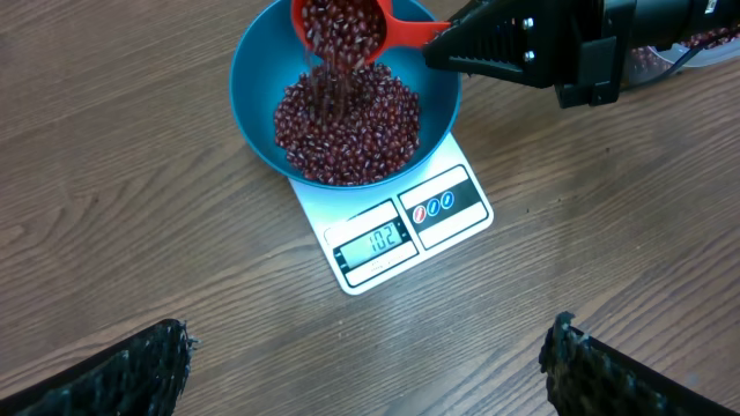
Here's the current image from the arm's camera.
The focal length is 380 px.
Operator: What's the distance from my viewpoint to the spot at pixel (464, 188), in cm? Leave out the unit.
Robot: 34.2
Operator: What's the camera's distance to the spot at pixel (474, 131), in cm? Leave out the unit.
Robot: 37.6
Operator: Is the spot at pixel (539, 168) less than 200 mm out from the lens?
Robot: no
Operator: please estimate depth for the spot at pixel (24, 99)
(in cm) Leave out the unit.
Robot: 37.6
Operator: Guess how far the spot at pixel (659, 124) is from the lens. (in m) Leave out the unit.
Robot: 0.381
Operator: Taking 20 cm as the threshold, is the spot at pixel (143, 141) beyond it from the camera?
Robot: yes
